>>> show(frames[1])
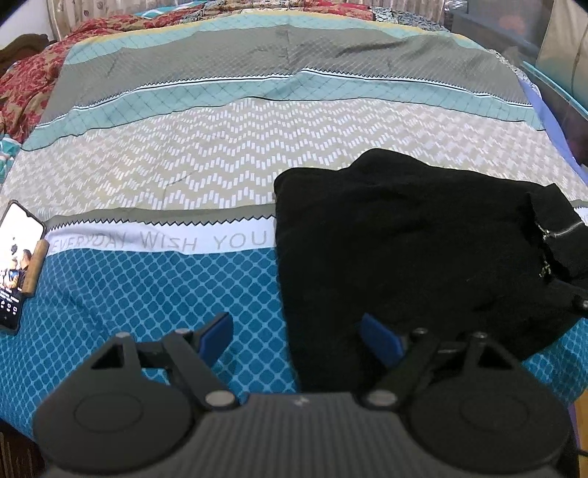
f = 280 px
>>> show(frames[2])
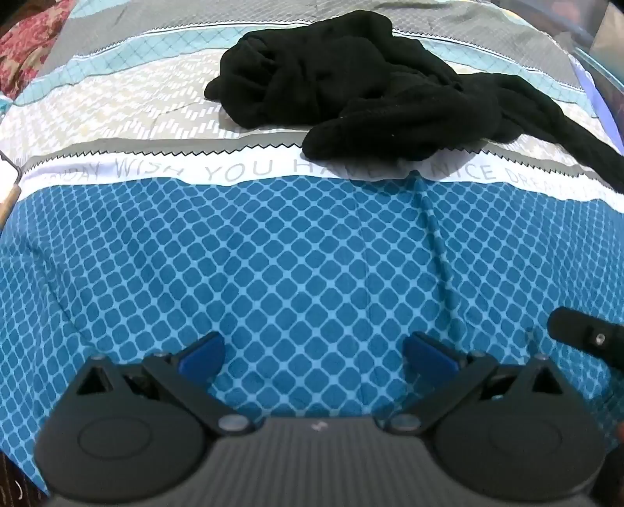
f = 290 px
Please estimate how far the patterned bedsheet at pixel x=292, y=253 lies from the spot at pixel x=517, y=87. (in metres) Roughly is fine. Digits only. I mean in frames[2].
0.38
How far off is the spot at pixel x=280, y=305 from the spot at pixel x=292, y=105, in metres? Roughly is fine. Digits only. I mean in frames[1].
0.35
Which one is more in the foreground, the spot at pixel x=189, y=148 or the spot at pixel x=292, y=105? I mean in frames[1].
spot at pixel x=189, y=148
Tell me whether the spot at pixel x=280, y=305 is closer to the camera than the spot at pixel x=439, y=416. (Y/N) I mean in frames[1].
N
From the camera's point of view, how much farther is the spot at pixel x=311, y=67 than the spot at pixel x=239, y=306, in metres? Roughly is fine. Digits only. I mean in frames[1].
0.23
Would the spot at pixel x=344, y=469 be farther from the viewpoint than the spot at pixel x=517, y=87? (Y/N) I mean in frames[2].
N
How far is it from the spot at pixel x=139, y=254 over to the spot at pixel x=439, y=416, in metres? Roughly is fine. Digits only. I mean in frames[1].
0.27
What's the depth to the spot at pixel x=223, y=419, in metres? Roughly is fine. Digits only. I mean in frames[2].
0.06
